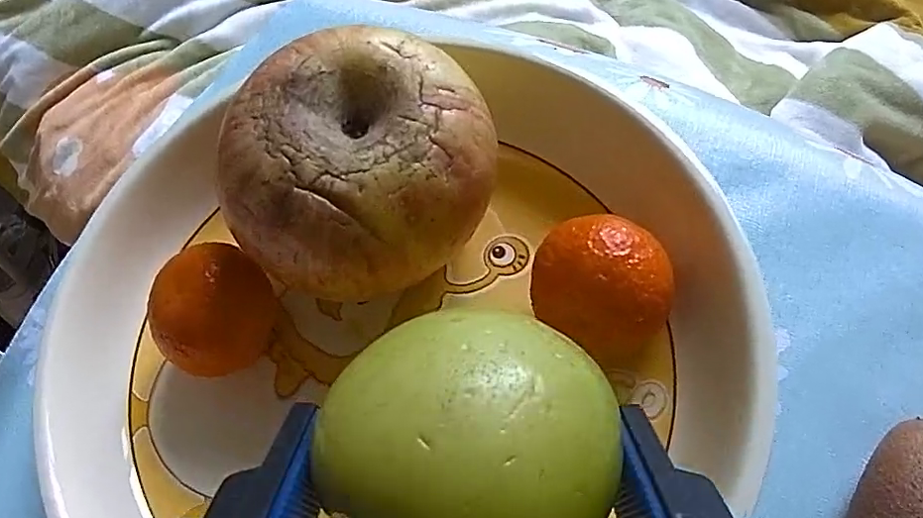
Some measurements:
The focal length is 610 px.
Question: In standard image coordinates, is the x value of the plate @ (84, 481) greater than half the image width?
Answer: no

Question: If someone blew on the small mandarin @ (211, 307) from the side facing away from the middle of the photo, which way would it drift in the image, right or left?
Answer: right

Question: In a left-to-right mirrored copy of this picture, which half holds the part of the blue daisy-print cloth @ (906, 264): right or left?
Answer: left

